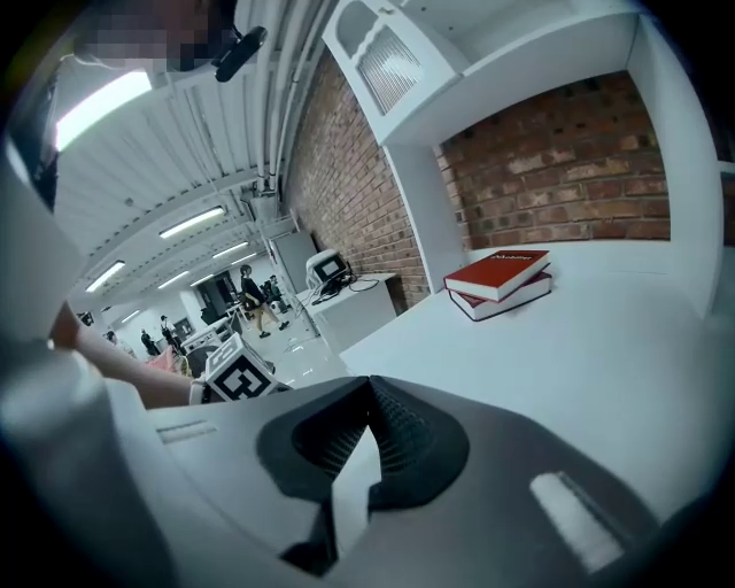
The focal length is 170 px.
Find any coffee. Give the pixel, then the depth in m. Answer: no coffee in view
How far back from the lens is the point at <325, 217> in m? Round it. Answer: 1.8
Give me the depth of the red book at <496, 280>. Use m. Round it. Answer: 0.3
